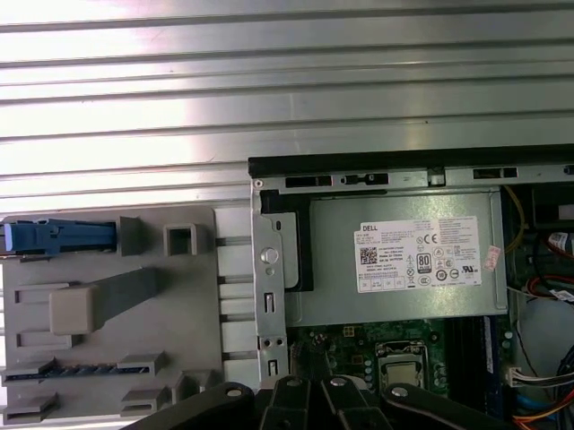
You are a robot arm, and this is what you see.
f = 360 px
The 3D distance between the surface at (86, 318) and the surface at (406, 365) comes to 28.8 cm.
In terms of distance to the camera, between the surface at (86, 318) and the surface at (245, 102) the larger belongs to the surface at (245, 102).
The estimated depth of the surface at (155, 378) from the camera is 35.8 cm.
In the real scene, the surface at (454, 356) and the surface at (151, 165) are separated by 36.7 cm, point to point.
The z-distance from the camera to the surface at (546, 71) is 38.3 cm.
